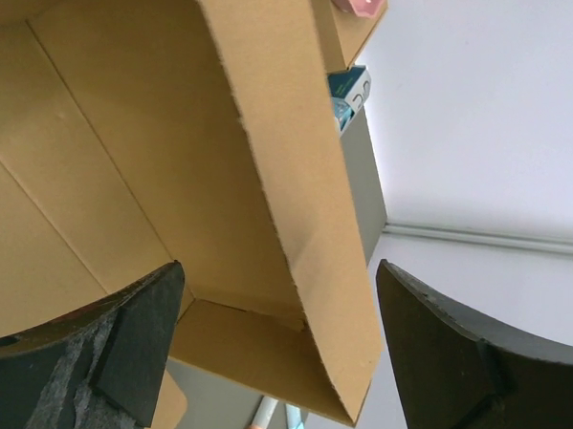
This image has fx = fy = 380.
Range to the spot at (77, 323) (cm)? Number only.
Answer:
8.4
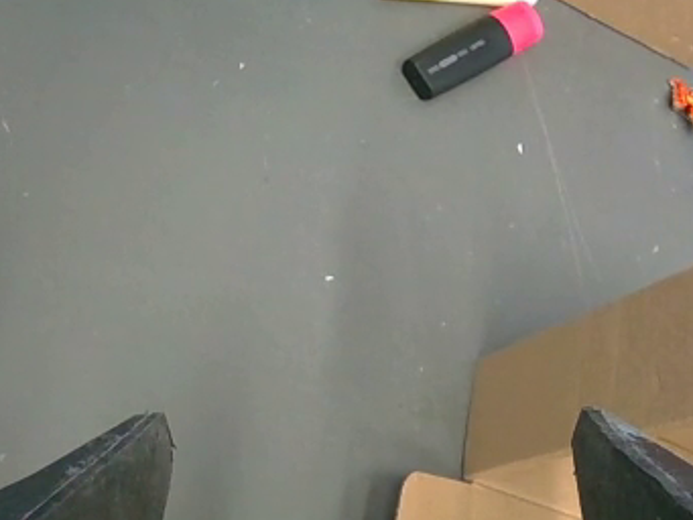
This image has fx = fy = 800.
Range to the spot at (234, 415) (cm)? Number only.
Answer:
31.2
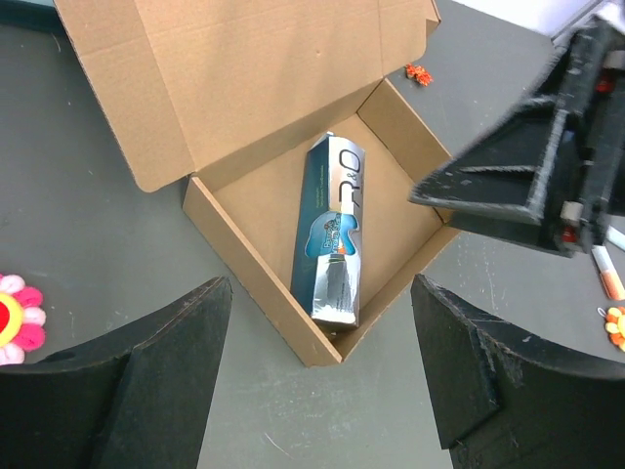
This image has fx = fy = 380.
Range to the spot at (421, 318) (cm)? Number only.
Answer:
13.6
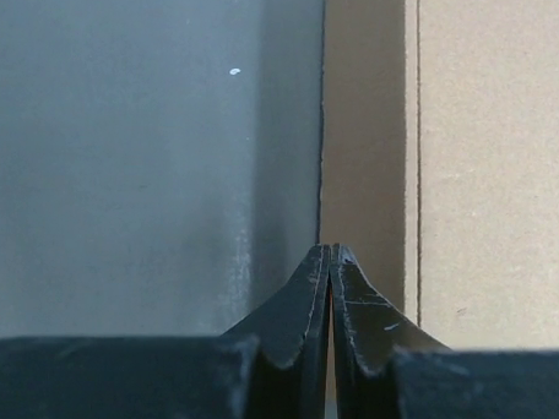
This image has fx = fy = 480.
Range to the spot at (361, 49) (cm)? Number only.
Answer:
17.4
